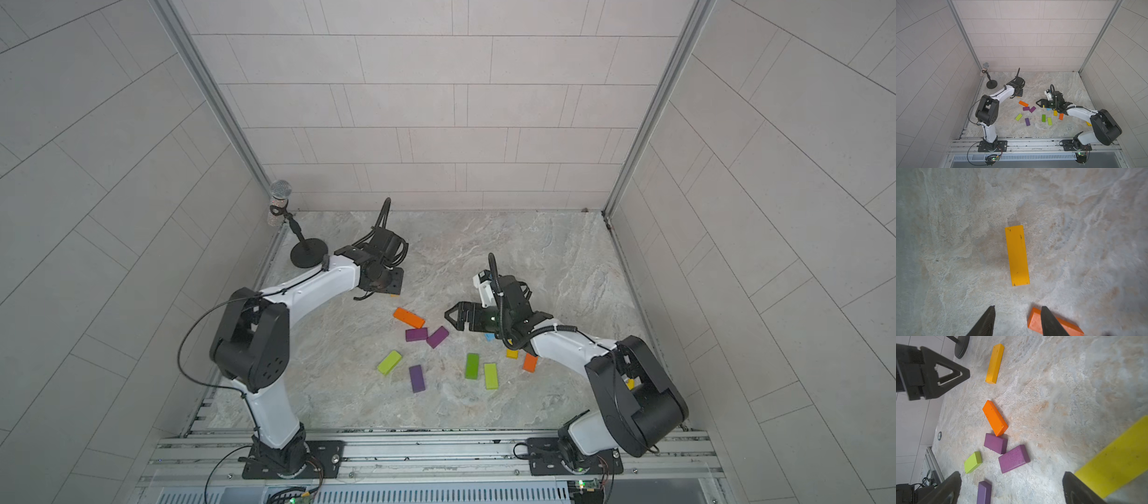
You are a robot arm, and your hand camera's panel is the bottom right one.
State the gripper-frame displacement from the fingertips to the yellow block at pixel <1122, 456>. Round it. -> right 11 cm, up 1 cm and forward 1 cm
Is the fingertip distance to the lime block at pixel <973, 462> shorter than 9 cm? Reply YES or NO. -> NO
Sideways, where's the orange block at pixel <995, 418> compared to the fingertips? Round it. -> left 4 cm
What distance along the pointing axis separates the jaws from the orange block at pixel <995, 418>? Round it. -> 14 cm
